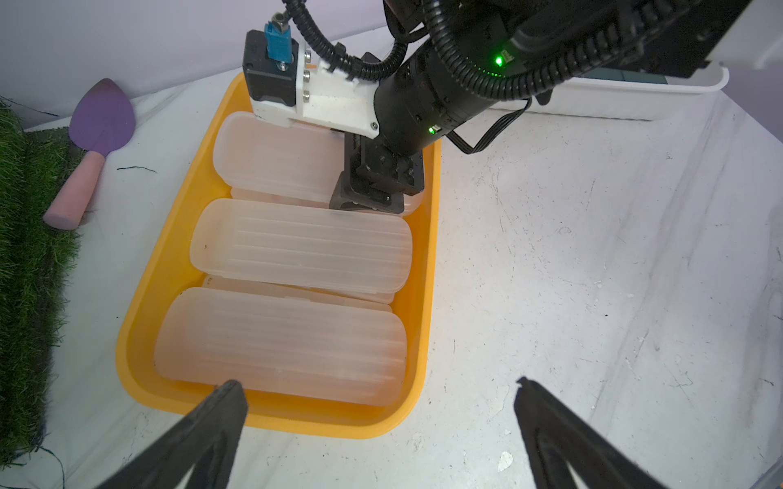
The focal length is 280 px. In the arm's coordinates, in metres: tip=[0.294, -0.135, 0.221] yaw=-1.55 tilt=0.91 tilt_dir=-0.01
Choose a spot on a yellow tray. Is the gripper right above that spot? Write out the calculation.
Yellow tray: pixel (278, 411)
Spot straight below the gripper: (379, 386)
Gap right in the picture ~ -0.077 m
Gap up in the picture ~ -0.015 m
Picture right, in the arm's axes = (cos(yaw), sin(yaw)) = (cos(-1.55), sin(-1.55)) = (0.021, -1.000)
Picture up, in the arm's axes = (-sin(yaw), cos(yaw)) = (1.000, 0.021)
Move = gap right * picture right + gap up * picture up = -0.077 * (0.021, -1.000) + (-0.015) * (1.000, 0.021) = (-0.017, 0.077) m
New position = tip + move = (0.294, -0.135) + (-0.017, 0.077) = (0.277, -0.058) m
Distance to move = sqrt((-0.017)**2 + 0.077**2) = 0.079 m
Lined up (within 0.02 m)? 0.079 >= 0.02, so no
